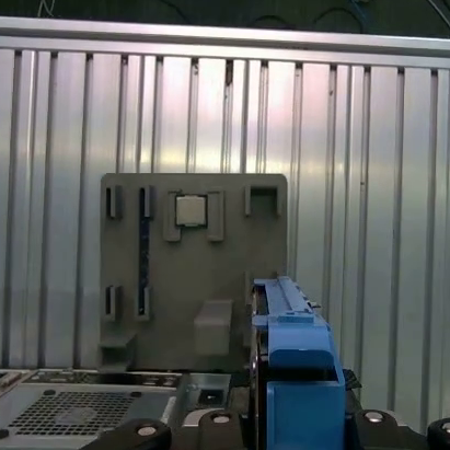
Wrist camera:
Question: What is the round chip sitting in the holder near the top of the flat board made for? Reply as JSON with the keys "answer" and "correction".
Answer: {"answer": null, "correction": "The chip-like piece in the holder near the top of the board is square, not round, and the photo doesn't show what it is made for."}

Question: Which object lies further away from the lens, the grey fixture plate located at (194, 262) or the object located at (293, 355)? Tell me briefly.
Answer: That would be the grey fixture plate.

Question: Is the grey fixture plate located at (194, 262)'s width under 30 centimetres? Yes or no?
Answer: yes

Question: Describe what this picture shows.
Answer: A grey board with raised holders, one of them holding a small square silver piece, lies against a grooved metal surface, with a blue part and black gripper pieces in front and a perforated metal case at the lower left.

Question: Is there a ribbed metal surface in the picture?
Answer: Yes, a silvery metal surface with long grooves fills much of the background.

